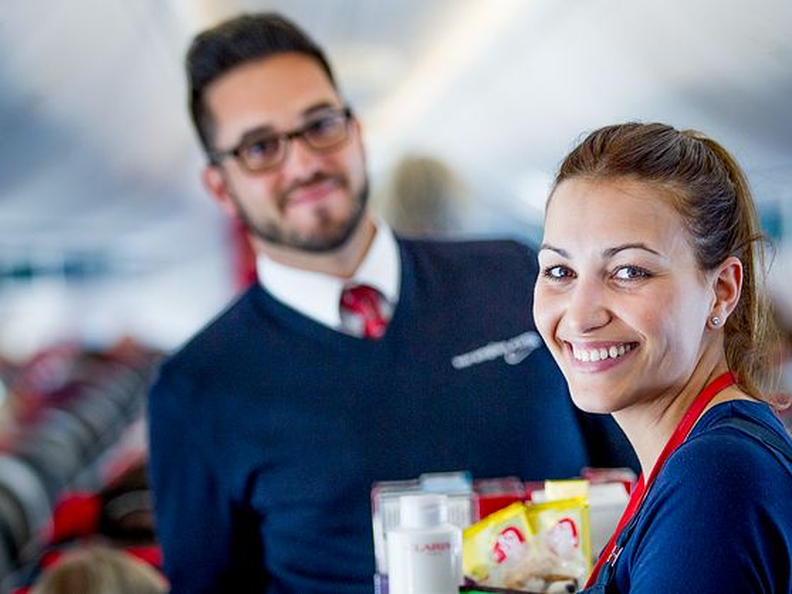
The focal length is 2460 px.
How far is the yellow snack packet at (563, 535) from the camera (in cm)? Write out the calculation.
Edges: (580, 496), (581, 585)
Actual size ≈ 5.9 cm
Apparent size = √((581 - 580)² + (585 - 496)²) = 89 px
Distance from the camera = focal length · actual size / apparent size = 2460 · 5.9 / 89 = 163.1 cm
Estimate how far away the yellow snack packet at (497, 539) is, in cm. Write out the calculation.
Edges: (519, 502), (471, 580)
Actual size ≈ 6.1 cm
Apparent size = √((519 - 471)² + (580 - 502)²) = 92 px
Distance from the camera = focal length · actual size / apparent size = 2460 · 6.1 / 92 = 163.1 cm
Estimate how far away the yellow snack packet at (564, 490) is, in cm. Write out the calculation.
Edges: (543, 491), (589, 489)
Actual size ≈ 3.1 cm
Apparent size = √((589 - 543)² + (491 - 489)²) = 46 px
Distance from the camera = focal length · actual size / apparent size = 2460 · 3.1 / 46 = 165.8 cm
